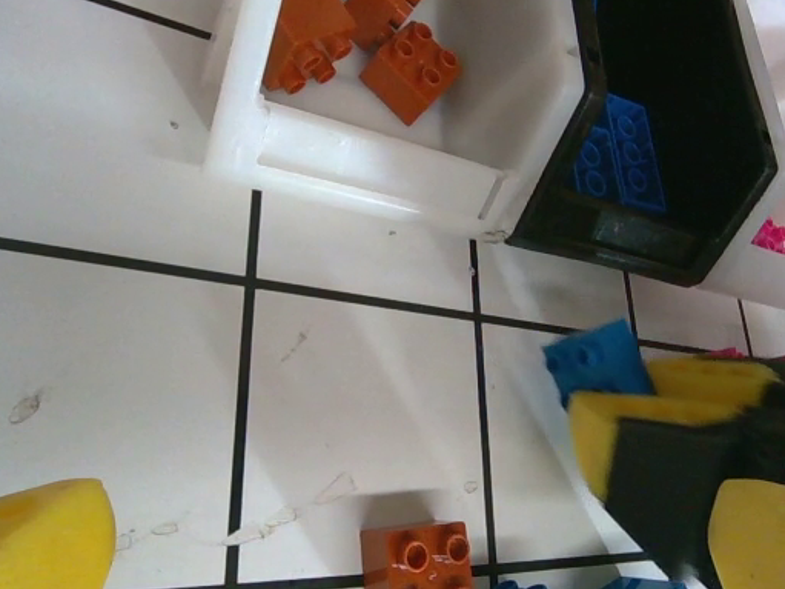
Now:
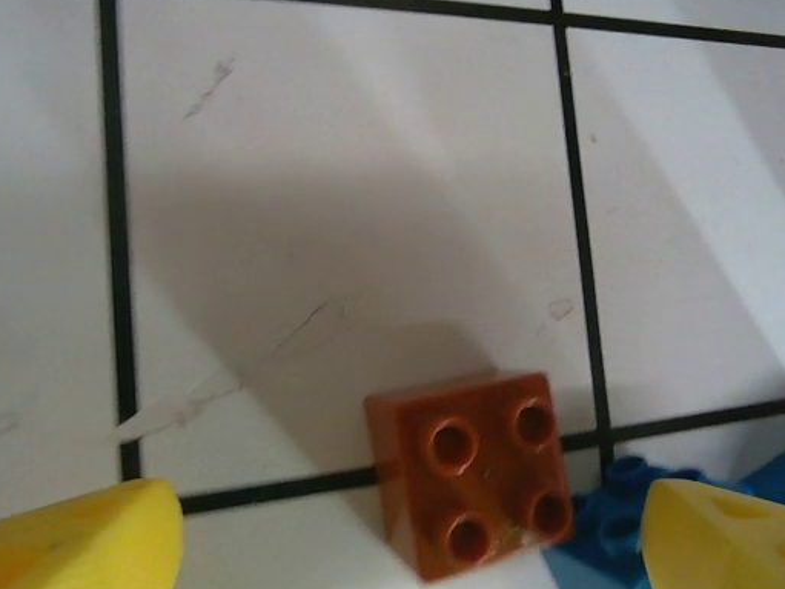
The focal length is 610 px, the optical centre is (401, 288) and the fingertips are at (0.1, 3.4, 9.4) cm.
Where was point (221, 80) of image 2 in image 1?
[301, 342]
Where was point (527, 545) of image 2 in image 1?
out of view
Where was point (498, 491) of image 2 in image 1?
[437, 587]
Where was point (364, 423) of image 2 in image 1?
[359, 547]
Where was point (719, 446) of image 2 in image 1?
[561, 581]
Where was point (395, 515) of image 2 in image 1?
out of view
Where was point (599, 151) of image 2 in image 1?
[496, 394]
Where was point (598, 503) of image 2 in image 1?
out of view
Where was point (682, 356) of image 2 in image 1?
[540, 522]
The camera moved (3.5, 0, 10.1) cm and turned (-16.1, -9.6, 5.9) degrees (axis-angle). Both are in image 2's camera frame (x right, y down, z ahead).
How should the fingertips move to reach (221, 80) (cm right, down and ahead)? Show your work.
Match in image 1: (301, 342)
Lens distortion: small
Corrected for the turn = (301, 342) rotated by (16.1, 9.6, -5.9) degrees = (401, 174)
Disparity in x = 401 - 221 = 180 px
Pixels from centre = 401 - 401 = 0 px
Depth = (focal length * move right - pixels from centre * move ahead) / disparity = (610 * 3.5 - 0 * 10.1) / 180 = (2135 - 0) / 180 = 2135 / 180 = 11.9 cm
Right of the camera = (x - centre x) * depth / focal length = (221 - 401) * 11.9 / 610 = -3.5 cm
Down from the camera = (y - centre y) * depth / focal length = (80 - 288) * 11.9 / 610 = -4.1 cm
From the fingertips = (right, down, depth) - fingertips = (-3.5, -4.1, 11.9) - (0.1, 3.4, 9.4) = (-3.6, -7.5, 2.5) cm
Is that point where the fingertips would close? no
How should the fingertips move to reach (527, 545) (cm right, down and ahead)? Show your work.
Match in image 1: out of view, so can't triangulate
Depth: about 10.9 cm
Right of the camera = (x - centre x) * depth / focal length = (527 - 401) * 10.9 / 610 = 2.3 cm
Down from the camera = (y - centre y) * depth / focal length = (545 - 288) * 10.9 / 610 = 4.6 cm
From the fingertips = (right, down, depth) - fingertips = (2.3, 4.6, 10.9) - (0.1, 3.4, 9.4) = (2.2, 1.2, 1.5) cm
Is that point where the fingertips would close? maybe
